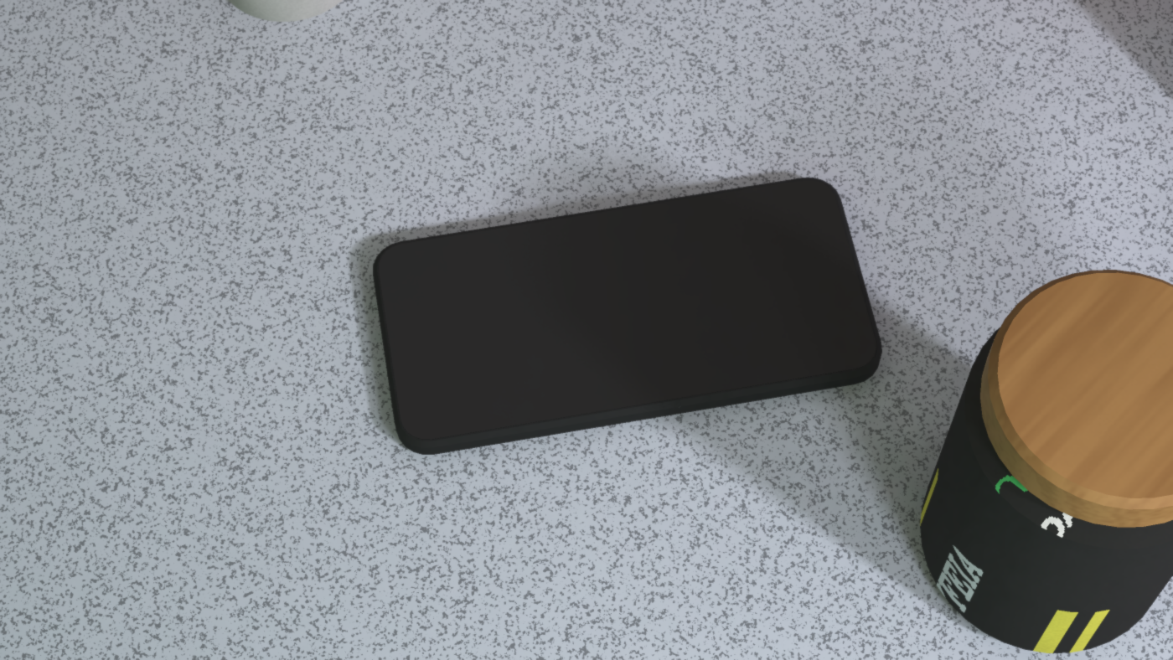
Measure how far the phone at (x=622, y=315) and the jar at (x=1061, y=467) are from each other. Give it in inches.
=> approx. 6.6 inches
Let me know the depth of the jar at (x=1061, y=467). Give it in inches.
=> approx. 18.0 inches
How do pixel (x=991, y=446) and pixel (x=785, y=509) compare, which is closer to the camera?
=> pixel (x=991, y=446)
